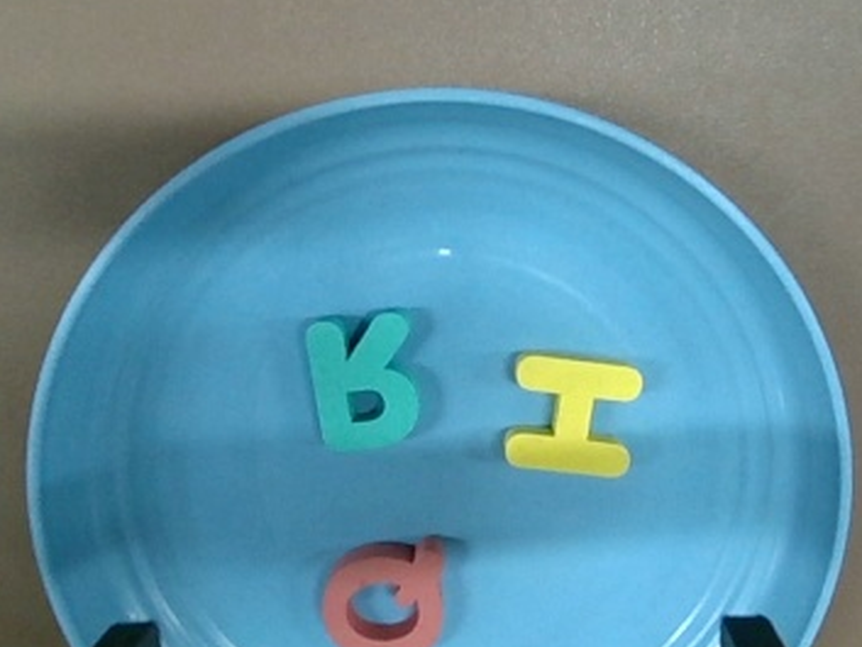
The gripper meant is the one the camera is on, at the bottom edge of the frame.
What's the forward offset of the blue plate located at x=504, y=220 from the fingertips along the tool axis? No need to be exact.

8 centimetres

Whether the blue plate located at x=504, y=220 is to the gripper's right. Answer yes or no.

yes

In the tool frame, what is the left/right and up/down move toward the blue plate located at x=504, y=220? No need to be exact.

right by 1 centimetre and up by 7 centimetres

